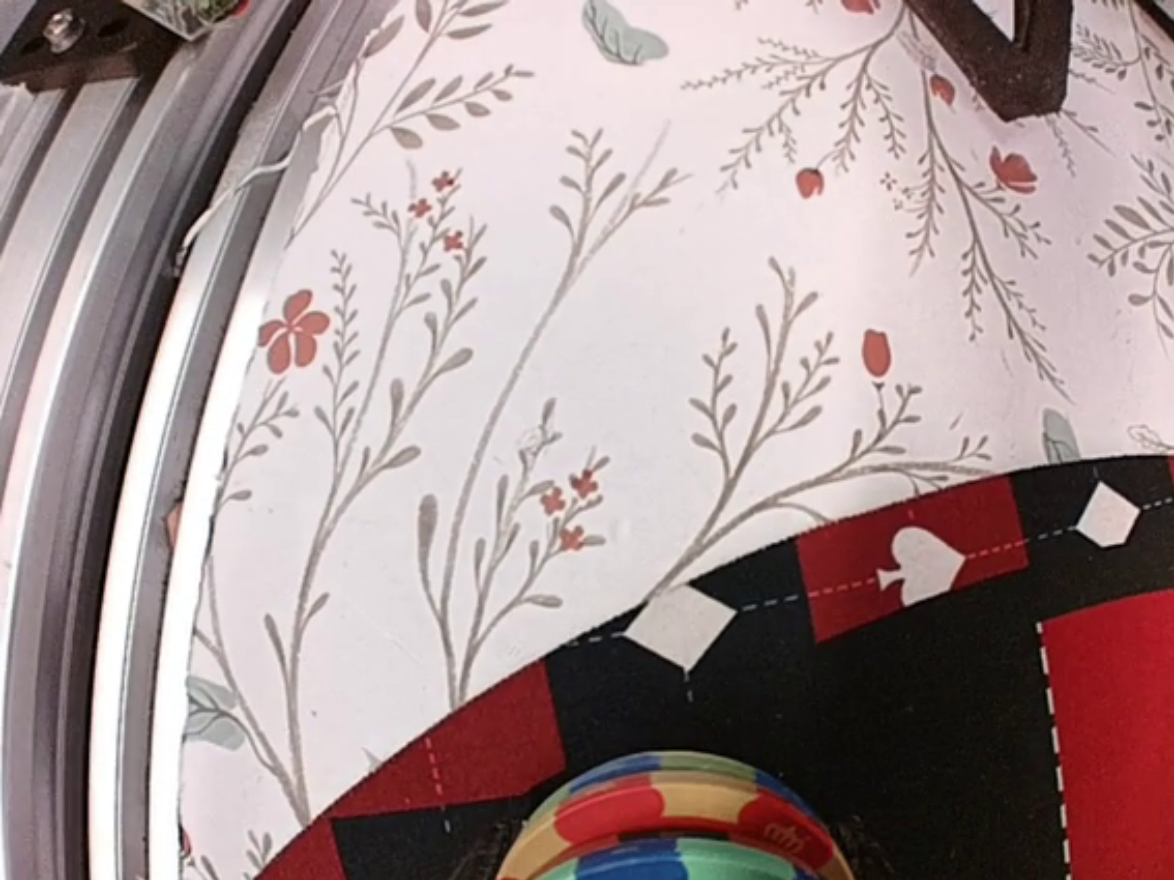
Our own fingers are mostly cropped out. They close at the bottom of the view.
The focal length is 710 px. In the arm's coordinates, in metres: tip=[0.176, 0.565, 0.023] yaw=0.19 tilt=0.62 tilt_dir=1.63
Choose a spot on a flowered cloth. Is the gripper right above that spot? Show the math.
Flowered cloth: pixel (624, 353)
Going straight down, the gripper lands at: (675, 853)
Error right in the picture: about -0.005 m
Error up in the picture: about 0.079 m
Picture right, in the arm's axes = (cos(yaw), sin(yaw)) = (cos(0.19), sin(0.19)) = (0.982, 0.189)
Picture up, in the arm's axes = (-sin(yaw), cos(yaw)) = (-0.189, 0.982)
Move = error right * picture right + error up * picture up = -0.005 * (0.982, 0.189) + 0.079 * (-0.189, 0.982) = (-0.020, 0.077) m
New position = tip + move = (0.176, 0.565) + (-0.020, 0.077) = (0.156, 0.642) m
Length of the move = sqrt((-0.020)^2 + 0.077^2) = 0.080 m
Lined up (within 0.02 m)? 0.080 >= 0.02, so no
